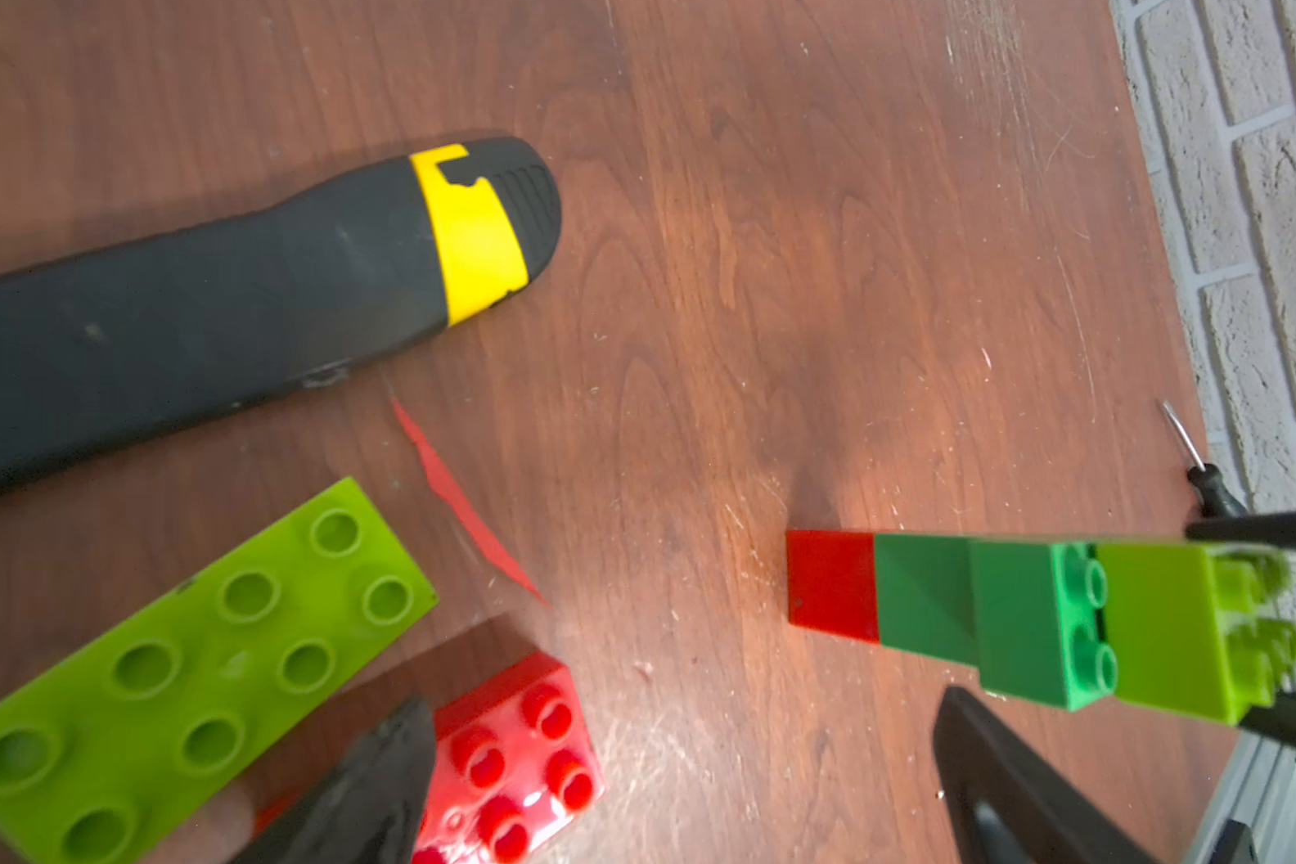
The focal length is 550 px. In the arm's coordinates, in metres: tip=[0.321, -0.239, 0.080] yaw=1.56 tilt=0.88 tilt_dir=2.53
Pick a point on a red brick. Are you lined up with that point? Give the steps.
Red brick: at (510, 749)
Where the gripper would land if lowered straight down: (552, 643)
Gap right in the image ≈ -0.015 m
Gap up in the image ≈ -0.016 m
Image right, in the arm's axes = (cos(yaw), sin(yaw)) = (cos(1.56), sin(1.56)) = (0.011, 1.000)
Image up, in the arm's axes = (-sin(yaw), cos(yaw)) = (-1.000, 0.011)
Move = gap right × image right + gap up × image up = -0.015 × (0.011, 1.000) + (-0.016) × (-1.000, 0.011) = (0.016, -0.015) m
New position = tip + move = (0.321, -0.239) + (0.016, -0.015) = (0.337, -0.254) m
Length of the move = √(0.016² + (-0.015)²) = 0.022 m
Lined up (within 0.02 m)? 0.022 ≥ 0.02, so no
